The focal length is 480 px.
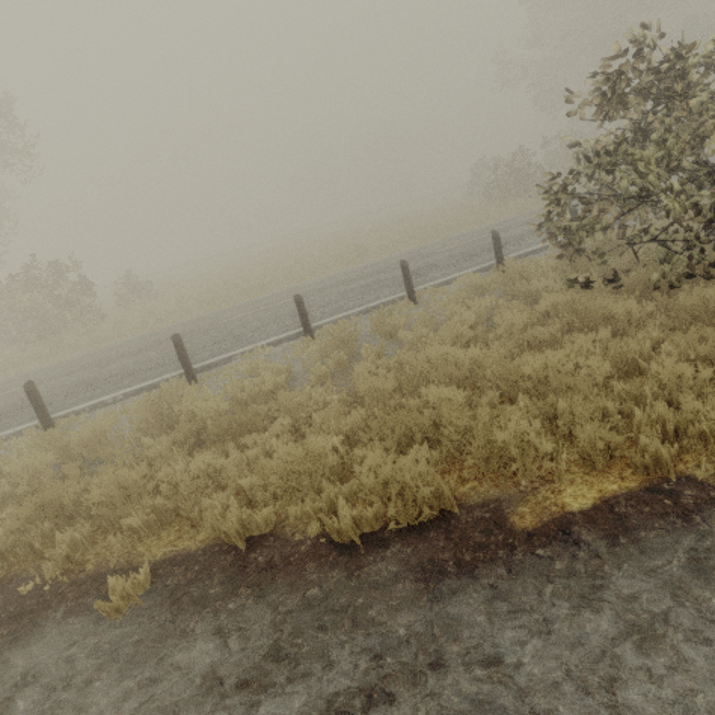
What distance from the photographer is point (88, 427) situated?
6749 mm

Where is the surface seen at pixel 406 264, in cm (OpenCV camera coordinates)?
(111, -210, 1084)

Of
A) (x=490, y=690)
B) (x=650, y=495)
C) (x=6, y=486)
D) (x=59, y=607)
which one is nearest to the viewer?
(x=490, y=690)

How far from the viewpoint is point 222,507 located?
5079 mm

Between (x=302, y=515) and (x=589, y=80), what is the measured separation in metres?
7.23

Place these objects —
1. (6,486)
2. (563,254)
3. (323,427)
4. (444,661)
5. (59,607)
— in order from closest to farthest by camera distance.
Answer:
(444,661), (59,607), (323,427), (6,486), (563,254)

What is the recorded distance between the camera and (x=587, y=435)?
13.9 ft

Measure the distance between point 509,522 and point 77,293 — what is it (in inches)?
821

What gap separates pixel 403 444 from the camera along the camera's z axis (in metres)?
5.10

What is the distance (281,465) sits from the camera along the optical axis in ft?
17.1

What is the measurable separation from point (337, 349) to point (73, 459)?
443 cm

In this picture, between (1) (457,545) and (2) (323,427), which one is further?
(2) (323,427)

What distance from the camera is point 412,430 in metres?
5.10

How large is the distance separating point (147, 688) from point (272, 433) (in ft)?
10.1

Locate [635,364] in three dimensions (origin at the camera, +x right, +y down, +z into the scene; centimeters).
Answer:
(336, 8, 581)

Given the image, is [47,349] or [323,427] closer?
[323,427]

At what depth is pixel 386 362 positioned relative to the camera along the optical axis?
24.7 feet

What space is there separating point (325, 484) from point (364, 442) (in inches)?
41.3

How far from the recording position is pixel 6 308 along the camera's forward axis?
21.7m

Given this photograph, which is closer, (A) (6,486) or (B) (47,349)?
(A) (6,486)

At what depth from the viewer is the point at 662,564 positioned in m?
3.38

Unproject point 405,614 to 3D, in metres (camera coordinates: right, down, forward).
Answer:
(0.35, 1.87, 3.55)
